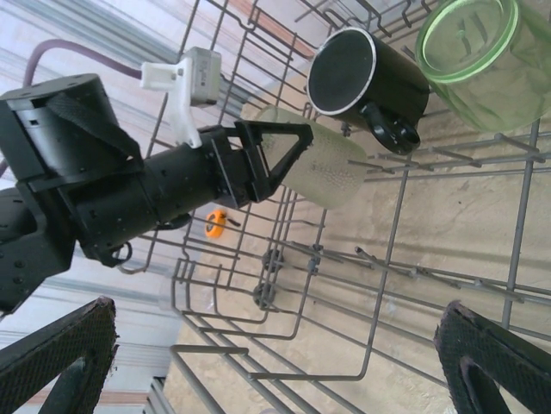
<question>Locate the cup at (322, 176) in 3D relative to the camera. Output x, y, z in millimeters, where the axes are x right, y down, z forward.</question>
<answer>(50, -29, 349)</answer>
<question>Estimate the offset from the camera to the glossy black mug in millimeters, expressed along x right, y down, z forward.</question>
<answer>(77, -101, 287)</answer>
<question>Compute the position of the green tumbler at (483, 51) relative to the camera in millimeters. Axis convention: x right, y down, z forward.</question>
<answer>(131, -96, 210)</answer>
